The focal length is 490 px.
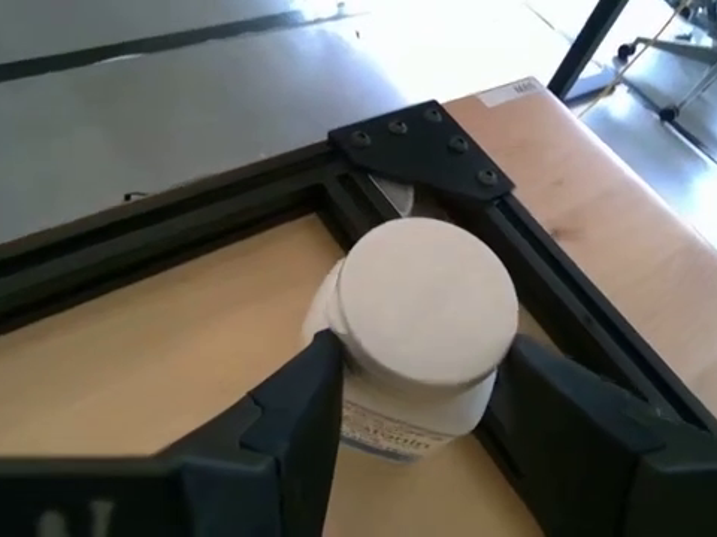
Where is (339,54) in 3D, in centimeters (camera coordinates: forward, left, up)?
(163.6, 6.1, 71.9)

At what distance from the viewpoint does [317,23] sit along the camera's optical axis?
5.582 feet

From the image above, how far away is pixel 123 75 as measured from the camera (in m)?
1.378

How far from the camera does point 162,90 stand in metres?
1.378

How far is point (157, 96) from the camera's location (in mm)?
1363

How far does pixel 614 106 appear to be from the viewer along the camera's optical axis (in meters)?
1.842

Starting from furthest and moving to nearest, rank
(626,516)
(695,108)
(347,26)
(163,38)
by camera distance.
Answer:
(695,108) > (347,26) > (163,38) > (626,516)

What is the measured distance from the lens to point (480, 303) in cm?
9.9

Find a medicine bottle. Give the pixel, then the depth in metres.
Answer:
(427, 305), 0.098 metres

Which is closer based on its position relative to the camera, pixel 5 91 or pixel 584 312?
pixel 584 312

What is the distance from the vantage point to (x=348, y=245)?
0.201 meters

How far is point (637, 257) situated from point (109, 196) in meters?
1.182

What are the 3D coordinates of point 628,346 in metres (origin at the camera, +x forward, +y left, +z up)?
(0.184, -0.106, -0.031)

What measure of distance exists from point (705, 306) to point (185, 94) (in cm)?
142.6

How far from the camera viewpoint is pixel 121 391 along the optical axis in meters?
0.161

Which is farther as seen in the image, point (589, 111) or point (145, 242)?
point (589, 111)

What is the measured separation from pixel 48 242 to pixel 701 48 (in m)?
2.453

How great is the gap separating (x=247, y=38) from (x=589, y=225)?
5.224ft
